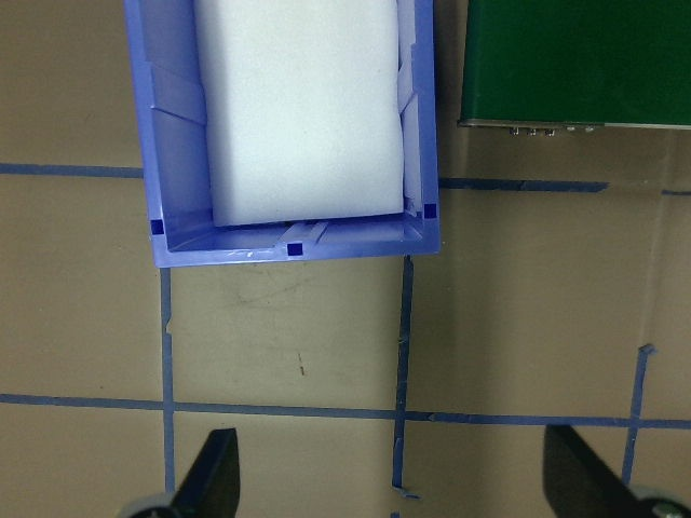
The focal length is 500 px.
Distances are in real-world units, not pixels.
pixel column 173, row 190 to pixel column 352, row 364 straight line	25.0 centimetres
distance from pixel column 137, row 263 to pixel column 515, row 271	37.4 centimetres
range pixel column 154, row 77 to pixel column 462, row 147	27.0 centimetres
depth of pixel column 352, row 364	51.0 centimetres
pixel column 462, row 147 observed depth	46.7 centimetres
